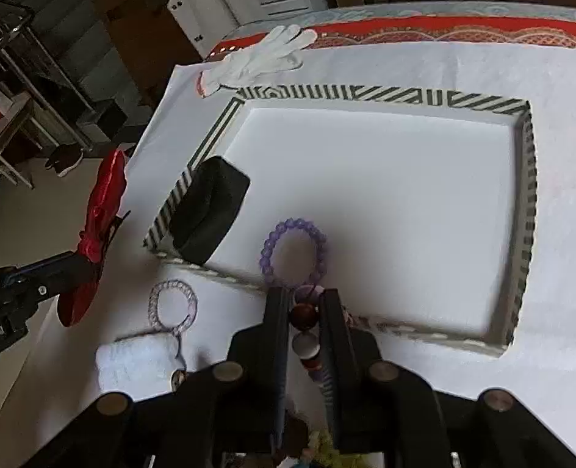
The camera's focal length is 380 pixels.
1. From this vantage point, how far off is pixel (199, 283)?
Around 0.348m
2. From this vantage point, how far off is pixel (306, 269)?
Around 0.314m
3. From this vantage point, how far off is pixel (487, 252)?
Around 0.264m
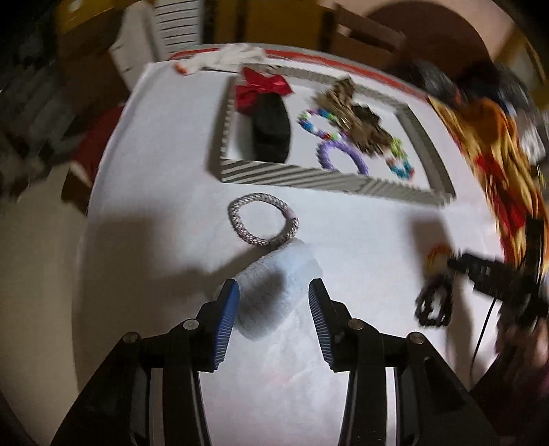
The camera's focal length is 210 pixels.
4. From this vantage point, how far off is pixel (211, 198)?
Around 0.199m
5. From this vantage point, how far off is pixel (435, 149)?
Around 0.263m
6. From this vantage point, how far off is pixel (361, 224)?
Around 0.218m
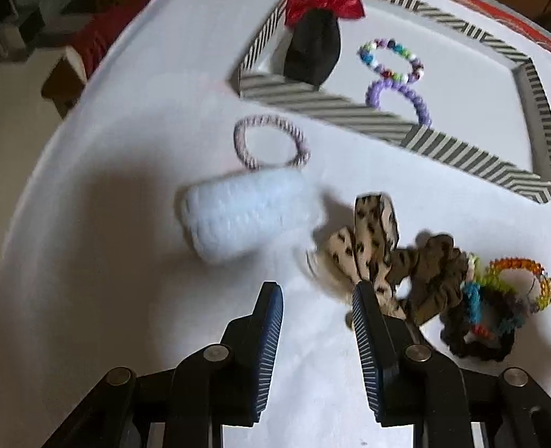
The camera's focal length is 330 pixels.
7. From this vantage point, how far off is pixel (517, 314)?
Around 0.203m
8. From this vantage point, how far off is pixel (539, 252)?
Around 0.239m
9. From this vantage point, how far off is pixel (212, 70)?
Around 0.282m
